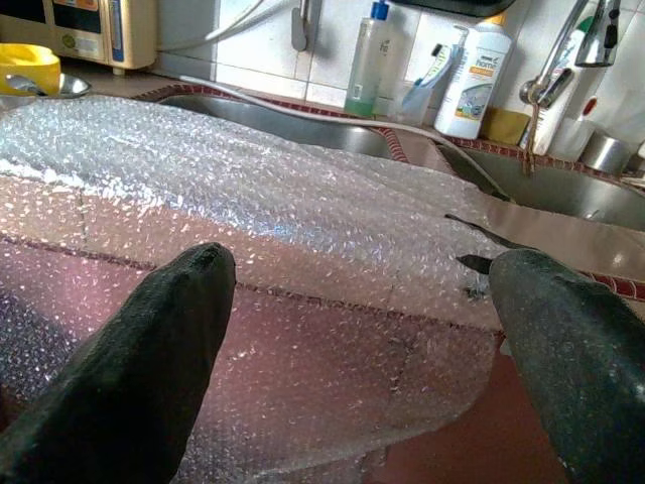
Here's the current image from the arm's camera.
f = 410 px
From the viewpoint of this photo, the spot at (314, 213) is 0.338 m away.
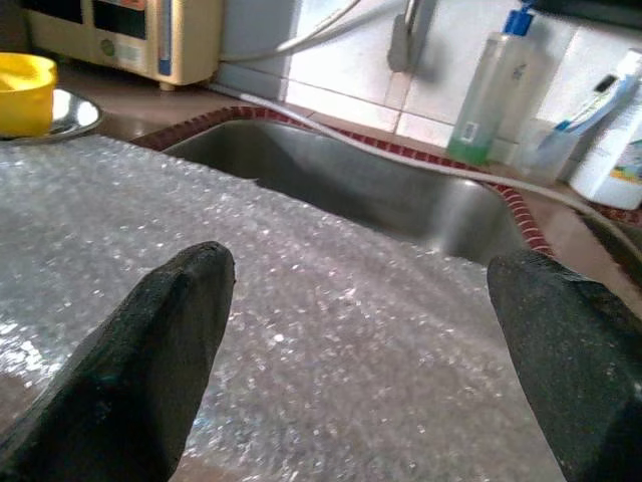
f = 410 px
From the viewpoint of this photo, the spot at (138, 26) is 0.490 m away.
